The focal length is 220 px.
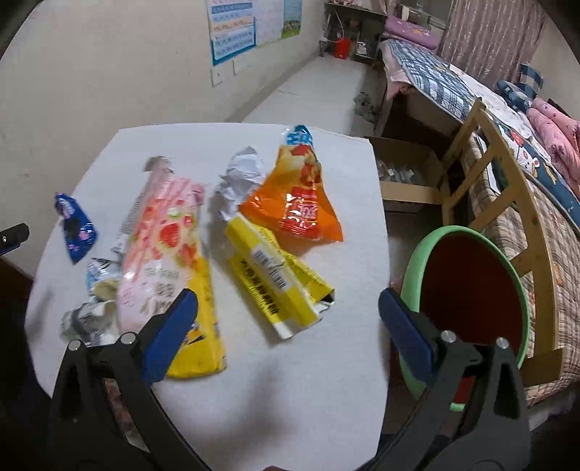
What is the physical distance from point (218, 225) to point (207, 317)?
0.381 ft

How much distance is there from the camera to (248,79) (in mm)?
1015

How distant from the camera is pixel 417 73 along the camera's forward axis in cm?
55.6

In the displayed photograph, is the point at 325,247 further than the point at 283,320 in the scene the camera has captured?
Yes

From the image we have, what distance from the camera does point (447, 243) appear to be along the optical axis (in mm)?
247

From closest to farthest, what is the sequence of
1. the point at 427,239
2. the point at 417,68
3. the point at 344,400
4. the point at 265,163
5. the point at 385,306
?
1. the point at 385,306
2. the point at 344,400
3. the point at 427,239
4. the point at 265,163
5. the point at 417,68

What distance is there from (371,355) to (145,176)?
386 mm

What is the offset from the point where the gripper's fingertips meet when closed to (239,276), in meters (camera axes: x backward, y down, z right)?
(-0.082, 0.011, -0.049)

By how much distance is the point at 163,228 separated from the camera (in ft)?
0.552

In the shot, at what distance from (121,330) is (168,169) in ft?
0.519

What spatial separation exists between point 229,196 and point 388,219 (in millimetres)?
744

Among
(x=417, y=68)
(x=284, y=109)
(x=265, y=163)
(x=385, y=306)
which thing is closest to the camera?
(x=385, y=306)

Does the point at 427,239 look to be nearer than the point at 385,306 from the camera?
No

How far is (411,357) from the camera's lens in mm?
68

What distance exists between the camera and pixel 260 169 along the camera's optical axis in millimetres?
235

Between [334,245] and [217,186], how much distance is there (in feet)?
0.555

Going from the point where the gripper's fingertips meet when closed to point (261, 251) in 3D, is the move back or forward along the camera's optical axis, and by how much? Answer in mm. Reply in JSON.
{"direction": "forward", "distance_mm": 60}

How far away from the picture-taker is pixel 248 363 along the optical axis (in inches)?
7.01

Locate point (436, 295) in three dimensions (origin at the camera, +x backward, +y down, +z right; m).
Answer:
(-0.334, 0.126, 0.275)

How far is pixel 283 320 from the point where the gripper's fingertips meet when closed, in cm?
7.2

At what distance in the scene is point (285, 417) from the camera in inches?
5.91

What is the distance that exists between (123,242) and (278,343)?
18.1 centimetres

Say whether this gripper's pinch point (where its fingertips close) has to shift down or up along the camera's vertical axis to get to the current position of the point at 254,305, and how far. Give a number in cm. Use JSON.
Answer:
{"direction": "down", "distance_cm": 4.0}

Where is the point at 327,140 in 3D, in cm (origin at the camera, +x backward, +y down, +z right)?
(-34.6, -14.5, 6.5)

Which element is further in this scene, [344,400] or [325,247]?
[325,247]

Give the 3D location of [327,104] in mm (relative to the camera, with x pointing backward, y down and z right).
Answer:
(-1288, -808, 254)

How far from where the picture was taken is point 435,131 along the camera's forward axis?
2.126ft
